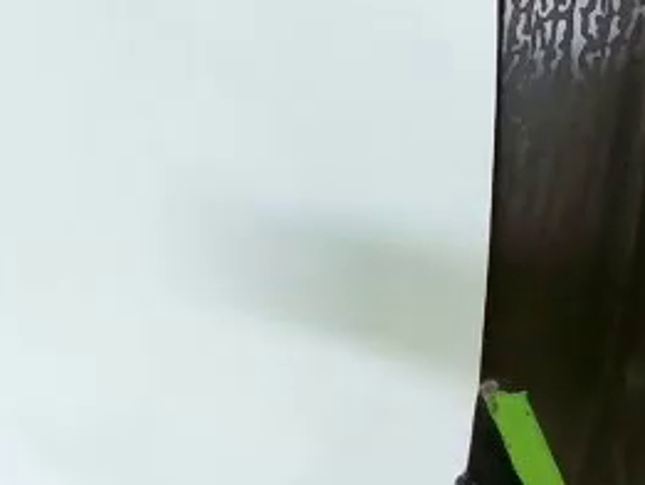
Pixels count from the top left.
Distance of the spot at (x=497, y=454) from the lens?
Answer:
125 millimetres
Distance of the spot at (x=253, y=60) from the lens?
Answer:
188 millimetres
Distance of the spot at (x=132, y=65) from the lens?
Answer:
205 millimetres
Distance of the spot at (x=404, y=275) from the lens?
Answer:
188 millimetres
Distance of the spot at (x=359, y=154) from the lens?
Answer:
183 millimetres
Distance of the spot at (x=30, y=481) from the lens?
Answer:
285 millimetres
